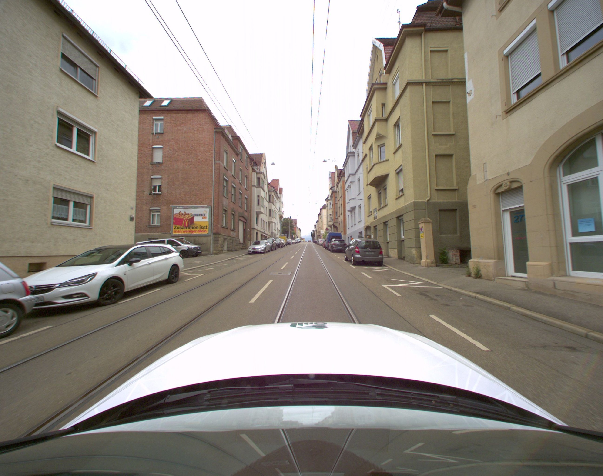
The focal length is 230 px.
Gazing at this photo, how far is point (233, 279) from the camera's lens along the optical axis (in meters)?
8.38

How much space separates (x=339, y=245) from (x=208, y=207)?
14161 mm

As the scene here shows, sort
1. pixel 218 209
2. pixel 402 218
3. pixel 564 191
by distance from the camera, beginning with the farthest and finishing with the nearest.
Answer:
pixel 218 209
pixel 402 218
pixel 564 191

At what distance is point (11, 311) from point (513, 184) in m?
11.9

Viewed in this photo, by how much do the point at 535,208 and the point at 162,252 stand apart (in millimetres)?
11365

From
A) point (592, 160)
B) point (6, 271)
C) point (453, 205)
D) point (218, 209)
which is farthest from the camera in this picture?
point (218, 209)

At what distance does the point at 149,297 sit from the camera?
19.5ft

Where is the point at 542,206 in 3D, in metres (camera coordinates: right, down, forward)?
(6.14, -0.78, 5.85)

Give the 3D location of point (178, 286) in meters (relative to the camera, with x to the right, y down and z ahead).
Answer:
(-4.17, 1.61, 7.40)

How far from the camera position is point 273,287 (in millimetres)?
7109

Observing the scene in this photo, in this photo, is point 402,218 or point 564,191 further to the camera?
point 402,218

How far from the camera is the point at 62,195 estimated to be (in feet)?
27.1

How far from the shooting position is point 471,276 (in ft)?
26.6

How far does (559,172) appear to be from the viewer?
18.8 ft

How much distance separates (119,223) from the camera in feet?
35.0

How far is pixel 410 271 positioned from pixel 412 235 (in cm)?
342

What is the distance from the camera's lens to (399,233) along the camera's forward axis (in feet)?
50.3

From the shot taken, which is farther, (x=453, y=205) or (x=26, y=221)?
(x=453, y=205)

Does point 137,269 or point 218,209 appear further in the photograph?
point 218,209

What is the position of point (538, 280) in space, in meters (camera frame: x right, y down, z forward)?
(6.07, 1.14, 5.88)

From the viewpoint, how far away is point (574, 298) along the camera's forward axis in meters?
5.08

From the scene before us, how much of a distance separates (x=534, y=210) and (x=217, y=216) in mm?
22215

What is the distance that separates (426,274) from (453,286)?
261 centimetres
